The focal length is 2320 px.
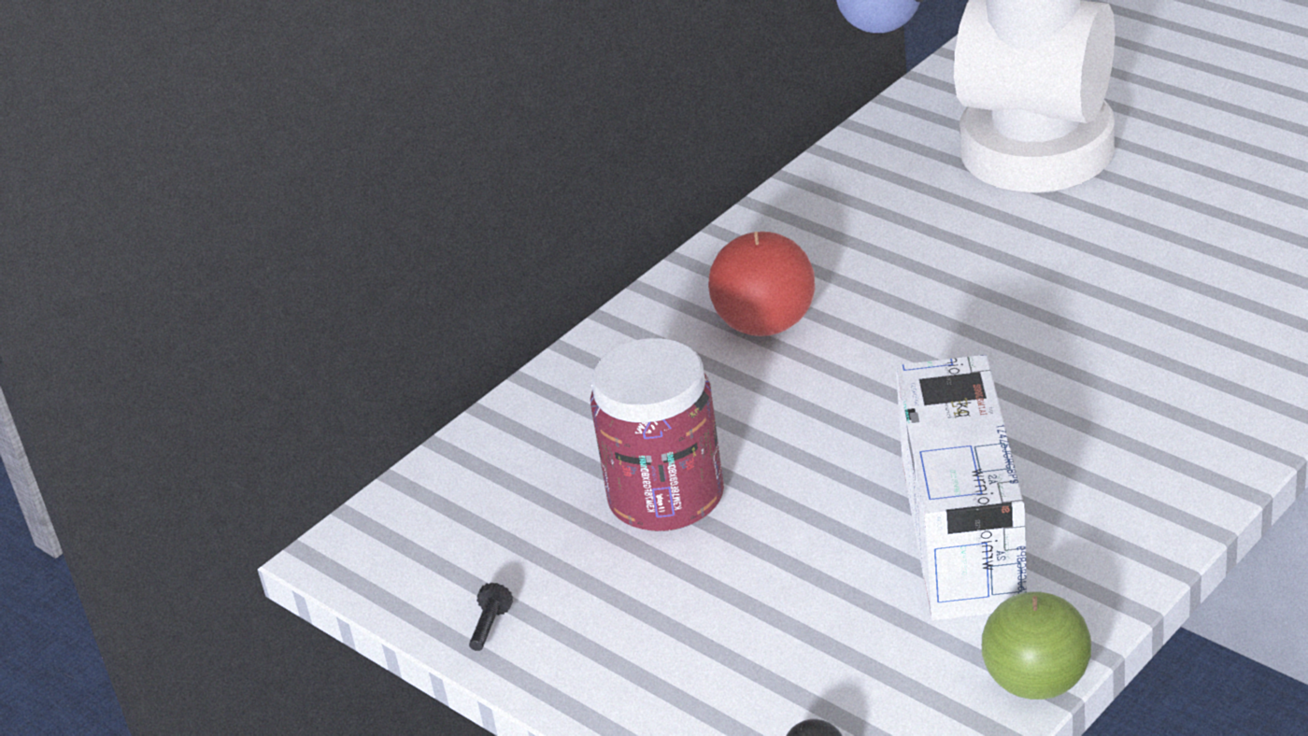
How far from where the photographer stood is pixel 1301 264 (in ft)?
5.814

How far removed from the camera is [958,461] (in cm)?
149.9

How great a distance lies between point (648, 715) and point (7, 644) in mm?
1635

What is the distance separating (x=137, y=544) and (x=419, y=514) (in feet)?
1.129

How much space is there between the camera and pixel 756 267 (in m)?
1.735

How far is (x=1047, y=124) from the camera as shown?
187.5 cm

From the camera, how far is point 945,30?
3802mm

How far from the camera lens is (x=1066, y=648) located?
1.418 metres

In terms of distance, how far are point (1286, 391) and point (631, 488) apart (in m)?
0.476

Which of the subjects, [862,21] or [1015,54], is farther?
[1015,54]

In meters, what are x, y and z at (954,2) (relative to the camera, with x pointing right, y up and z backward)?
(0.500, 0.609, -3.869)

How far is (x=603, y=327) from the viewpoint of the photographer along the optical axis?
1816mm

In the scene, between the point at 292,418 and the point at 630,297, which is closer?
the point at 630,297

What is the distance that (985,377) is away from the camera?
156.3cm

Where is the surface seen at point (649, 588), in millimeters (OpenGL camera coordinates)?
(-3, -150, -1576)

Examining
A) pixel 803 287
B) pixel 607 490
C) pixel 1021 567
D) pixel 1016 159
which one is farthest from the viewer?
pixel 1016 159

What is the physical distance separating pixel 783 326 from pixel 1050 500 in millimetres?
265
